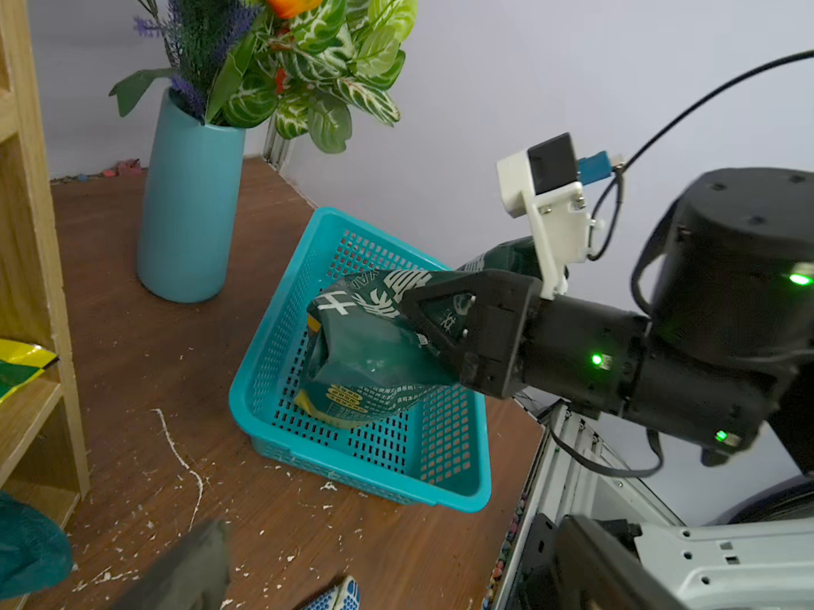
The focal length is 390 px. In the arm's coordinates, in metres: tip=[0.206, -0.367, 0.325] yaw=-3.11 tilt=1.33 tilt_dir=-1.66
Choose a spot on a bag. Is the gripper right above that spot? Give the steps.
Bag: at (366, 348)
Spot straight below the gripper: below the image
Offset right in the image ~ 0.027 m
Offset up in the image ~ 0.142 m
Image right, in the arm's axes = (cos(yaw), sin(yaw)) = (cos(-3.11), sin(-3.11)) = (-1.000, -0.032)
Image up, in the arm's axes = (-sin(yaw), cos(yaw)) = (0.032, -1.000)
Move = offset right * image right + offset up * image up = 0.027 * (-1.000, -0.032) + 0.142 * (0.032, -1.000) = (-0.022, -0.143) m
Target = tip + move = (0.206, -0.367) + (-0.022, -0.143) = (0.184, -0.510) m
Distance to move = sqrt((-0.022)**2 + (-0.143)**2) = 0.145 m
Lined up (within 0.02 m)? 0.145 >= 0.02, so no
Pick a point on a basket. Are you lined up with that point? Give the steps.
Basket: at (366, 474)
Spot straight below the gripper: below the image
Offset right in the image ~ 0.084 m
Offset up in the image ~ 0.131 m
Image right, in the arm's axes = (cos(yaw), sin(yaw)) = (cos(-3.11), sin(-3.11)) = (-1.000, -0.032)
Image up, in the arm's axes = (-sin(yaw), cos(yaw)) = (0.032, -1.000)
Move = offset right * image right + offset up * image up = 0.084 * (-1.000, -0.032) + 0.131 * (0.032, -1.000) = (-0.080, -0.134) m
Target = tip + move = (0.206, -0.367) + (-0.080, -0.134) = (0.126, -0.501) m
Distance to move = sqrt((-0.080)**2 + (-0.134)**2) = 0.156 m
Lined up (within 0.02 m)? 0.156 >= 0.02, so no
